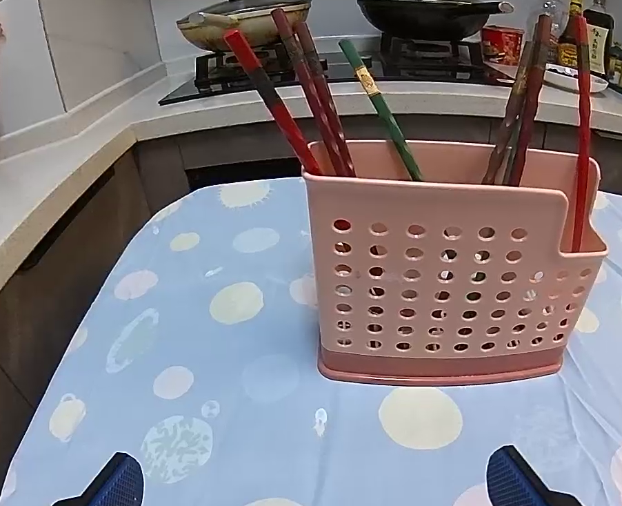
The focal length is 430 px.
What's the depth to the spot at pixel [436, 126]?
[1] 738 mm [2] 1619 mm [3] 3552 mm
=> 1
Find the depth of the spot at pixel [586, 446].
[1] 402 mm [2] 769 mm [3] 110 mm [4] 211 mm
=> 4
depth from camera for the spot at pixel [487, 83]
[1] 167 mm [2] 771 mm [3] 358 mm [4] 1658 mm
=> 2
Can you tell how far the spot at pixel [115, 93] is from the camera?
[1] 413 mm [2] 1949 mm [3] 898 mm [4] 190 mm
=> 3
Depth to the spot at pixel [169, 320], please.
[1] 340 mm [2] 229 mm
=> 1
How far off is the spot at pixel [369, 256] from whoever took this picture?
[1] 117 mm [2] 61 mm [3] 224 mm [4] 32 mm
=> 3
camera to the spot at pixel [27, 211] distance pls
[1] 298 mm [2] 454 mm
=> 2
How far is the spot at pixel [115, 93] from the spot at pixel [369, 256]?
[1] 926 mm [2] 1813 mm
=> 1
